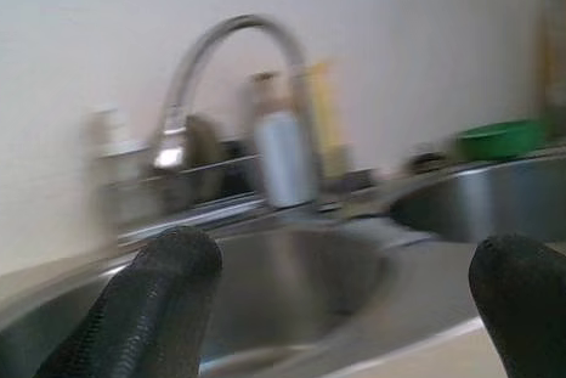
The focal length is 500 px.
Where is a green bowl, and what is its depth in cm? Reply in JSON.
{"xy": [499, 137], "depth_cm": 74.7}
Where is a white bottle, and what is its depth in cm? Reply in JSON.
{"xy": [286, 157], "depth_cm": 68.5}
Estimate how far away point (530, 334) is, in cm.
8.0
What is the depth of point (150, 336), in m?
0.066
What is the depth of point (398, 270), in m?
0.394
